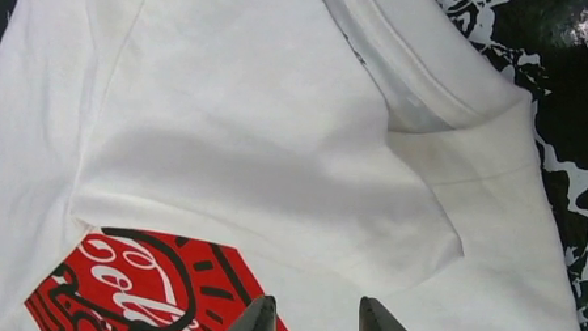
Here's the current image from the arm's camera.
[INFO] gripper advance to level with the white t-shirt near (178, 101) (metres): 0.156
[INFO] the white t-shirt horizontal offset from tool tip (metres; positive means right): -0.076
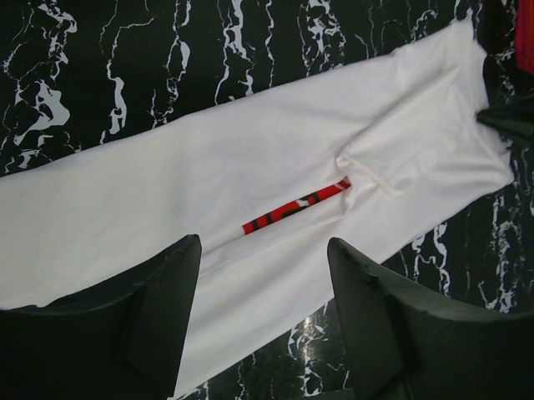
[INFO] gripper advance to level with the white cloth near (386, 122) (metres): 0.253
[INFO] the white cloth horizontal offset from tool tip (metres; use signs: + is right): 0.146
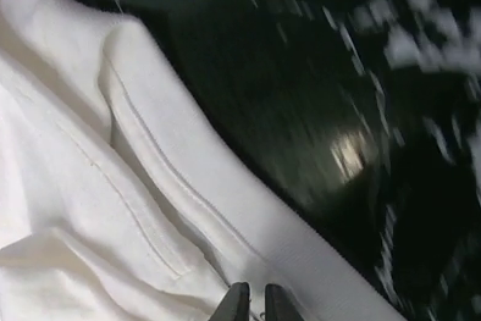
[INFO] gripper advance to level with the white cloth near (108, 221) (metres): 0.027
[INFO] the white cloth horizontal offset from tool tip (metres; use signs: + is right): -0.051
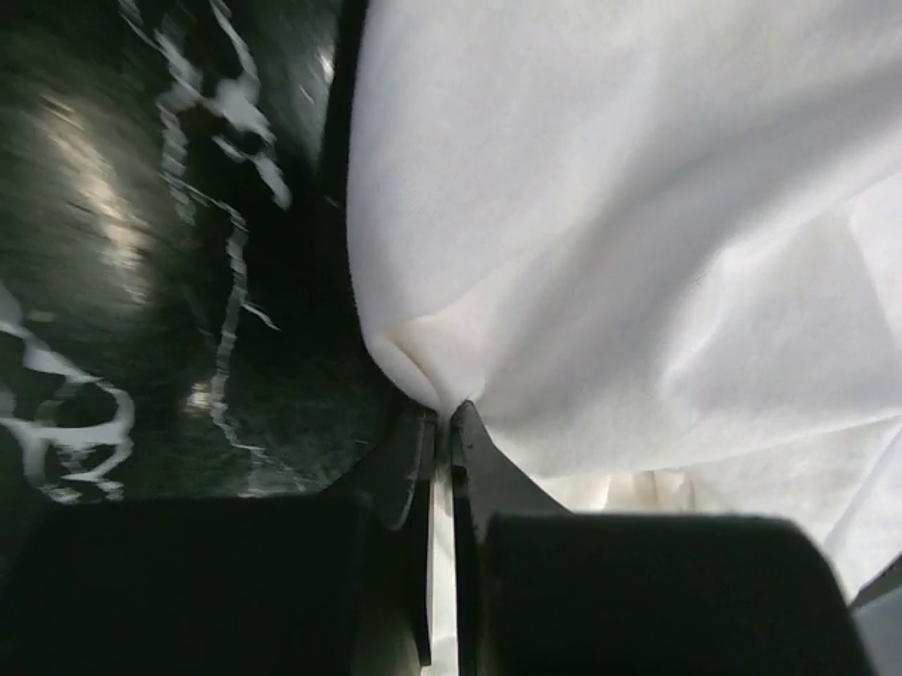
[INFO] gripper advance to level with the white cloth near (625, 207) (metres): 0.045
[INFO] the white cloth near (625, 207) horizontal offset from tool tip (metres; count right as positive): 0.049
